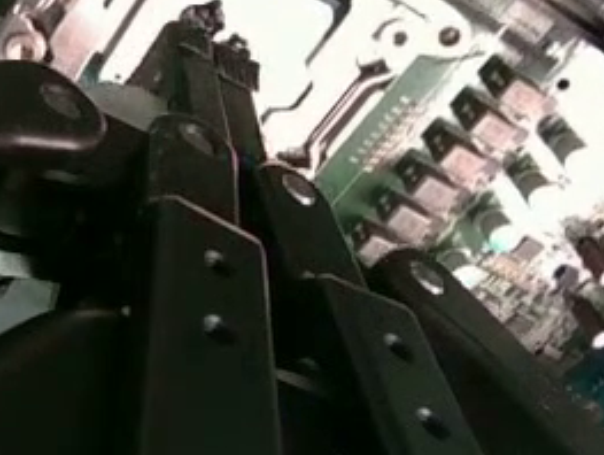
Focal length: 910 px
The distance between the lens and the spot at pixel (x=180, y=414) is 7.2 cm.
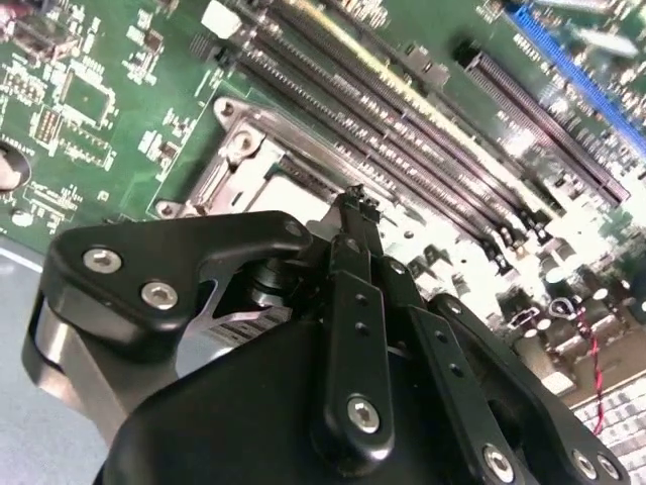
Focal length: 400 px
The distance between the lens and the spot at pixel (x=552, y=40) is 12.9 cm.
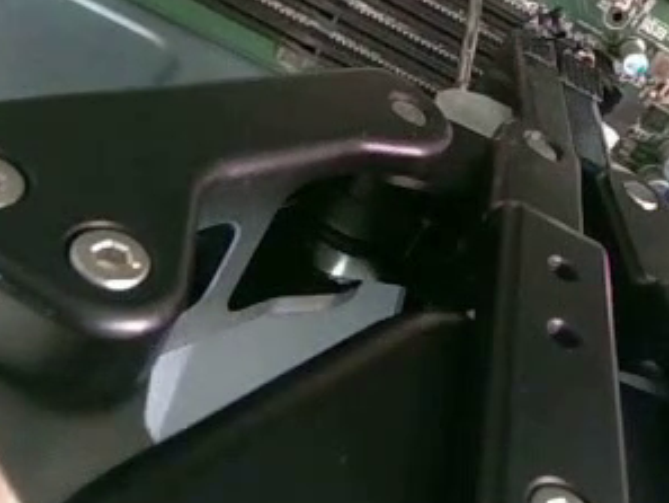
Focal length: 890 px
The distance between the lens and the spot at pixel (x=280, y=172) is 9.6 cm.
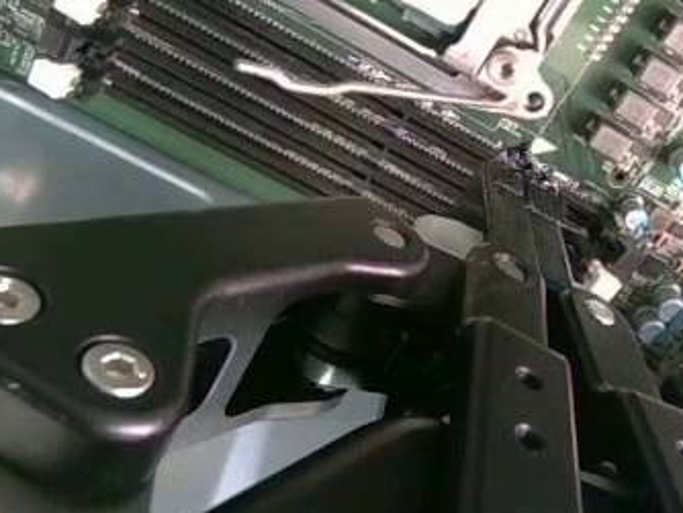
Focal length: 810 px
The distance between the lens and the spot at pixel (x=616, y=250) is 20.7 cm.
